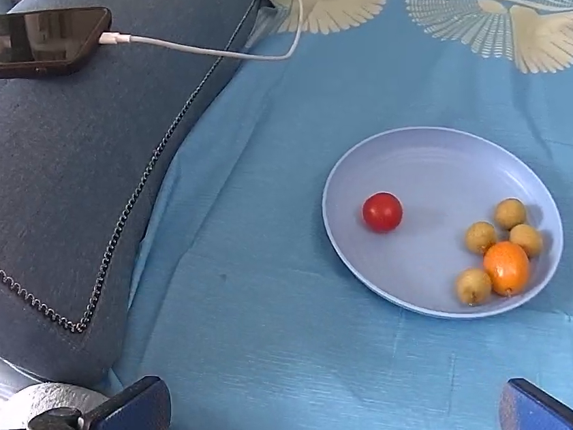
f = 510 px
Do you think the pale blue plate or the phone is closer to the camera?
=> The phone
Wider than 40 cm? I mean the pale blue plate.
=> No
Compute the depth of the red tomato at pixel 380,208 in camera coordinates.
=> 38 cm
